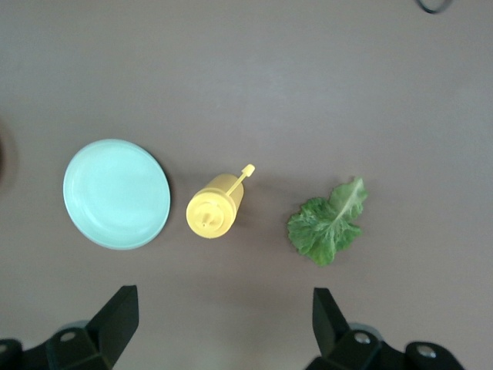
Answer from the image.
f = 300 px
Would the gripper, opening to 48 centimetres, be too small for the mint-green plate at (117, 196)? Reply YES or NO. NO
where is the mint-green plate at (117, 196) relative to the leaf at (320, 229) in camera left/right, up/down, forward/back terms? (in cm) 37.1 centimetres left, 5.6 centimetres up, 2.5 centimetres forward
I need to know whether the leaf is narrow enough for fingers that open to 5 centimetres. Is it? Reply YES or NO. NO
